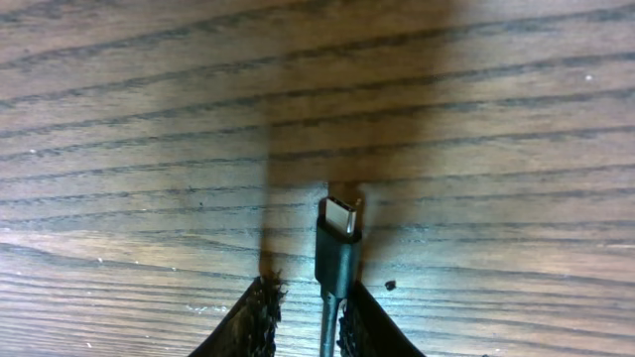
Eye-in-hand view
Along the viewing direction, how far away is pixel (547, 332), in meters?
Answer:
0.10 meters
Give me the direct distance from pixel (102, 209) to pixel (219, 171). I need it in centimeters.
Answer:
4 centimeters
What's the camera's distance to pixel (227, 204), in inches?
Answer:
3 inches
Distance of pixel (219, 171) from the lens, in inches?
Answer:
3 inches
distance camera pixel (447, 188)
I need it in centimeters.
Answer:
7 centimeters
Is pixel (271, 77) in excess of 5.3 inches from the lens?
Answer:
No
